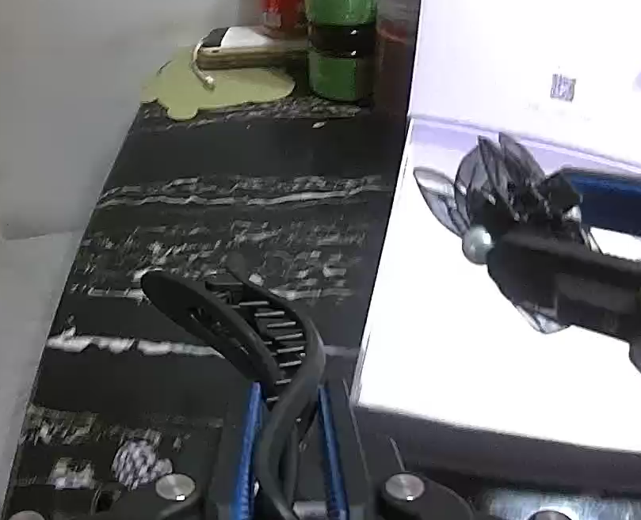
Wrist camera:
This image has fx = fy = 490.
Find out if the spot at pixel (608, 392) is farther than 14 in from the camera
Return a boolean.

False

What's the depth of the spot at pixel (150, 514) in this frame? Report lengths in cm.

6.9 cm

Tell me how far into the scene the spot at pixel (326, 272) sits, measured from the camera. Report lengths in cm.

32.8 cm

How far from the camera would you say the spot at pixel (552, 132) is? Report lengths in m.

0.320 m

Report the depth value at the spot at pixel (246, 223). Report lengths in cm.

35.8 cm

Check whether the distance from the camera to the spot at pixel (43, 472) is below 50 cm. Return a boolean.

True

